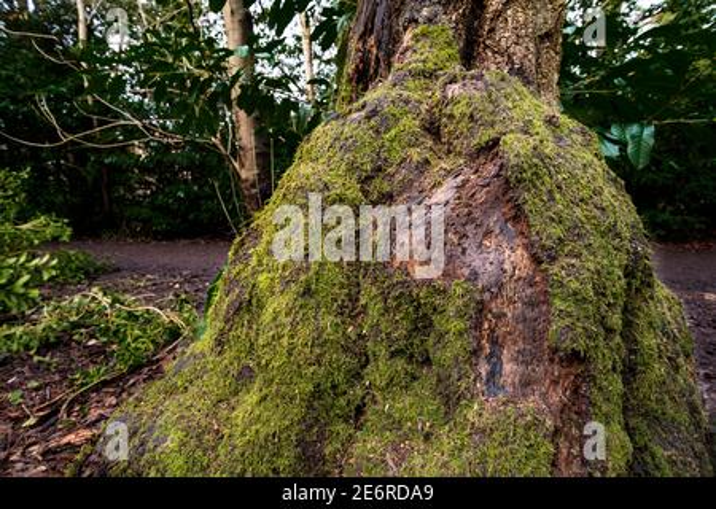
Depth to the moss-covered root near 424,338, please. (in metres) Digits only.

1.27

